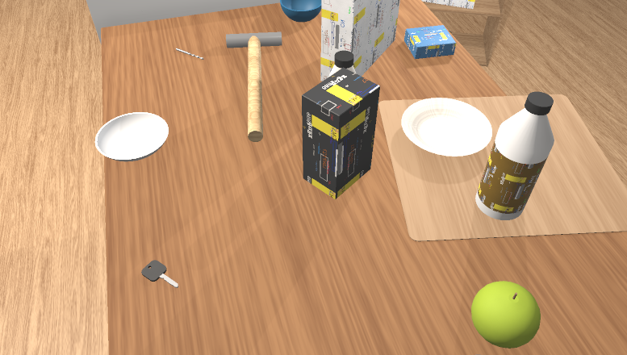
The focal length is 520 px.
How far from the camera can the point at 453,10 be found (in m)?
1.978

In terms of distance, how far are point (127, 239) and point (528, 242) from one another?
55.2 cm

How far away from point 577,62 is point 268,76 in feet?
5.525

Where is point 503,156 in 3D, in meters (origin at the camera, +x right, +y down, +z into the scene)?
(0.245, -0.028, 0.664)

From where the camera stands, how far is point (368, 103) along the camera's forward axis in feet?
2.267

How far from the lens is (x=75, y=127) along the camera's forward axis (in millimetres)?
1852

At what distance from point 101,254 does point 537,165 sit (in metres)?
1.229

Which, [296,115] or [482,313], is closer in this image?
[482,313]

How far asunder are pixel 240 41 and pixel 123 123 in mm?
299

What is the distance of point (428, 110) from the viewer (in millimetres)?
888

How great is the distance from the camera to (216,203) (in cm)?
75.8

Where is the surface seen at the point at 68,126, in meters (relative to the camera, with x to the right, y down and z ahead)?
(-0.877, -0.184, 1.858)

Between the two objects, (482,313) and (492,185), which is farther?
(492,185)

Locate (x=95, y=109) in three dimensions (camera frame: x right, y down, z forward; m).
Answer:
(-0.810, -0.253, 1.925)

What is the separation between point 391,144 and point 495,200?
0.652 feet

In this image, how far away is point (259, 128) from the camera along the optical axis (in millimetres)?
838

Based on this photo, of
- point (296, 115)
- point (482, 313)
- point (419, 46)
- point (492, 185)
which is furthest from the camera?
point (419, 46)

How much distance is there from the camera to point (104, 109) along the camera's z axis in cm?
90.8

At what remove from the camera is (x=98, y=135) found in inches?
32.35

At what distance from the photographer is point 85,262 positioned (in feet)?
4.773

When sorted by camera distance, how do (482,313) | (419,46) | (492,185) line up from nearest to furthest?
(482,313)
(492,185)
(419,46)

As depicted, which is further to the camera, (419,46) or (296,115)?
(419,46)

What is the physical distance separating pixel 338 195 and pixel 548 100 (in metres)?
0.308
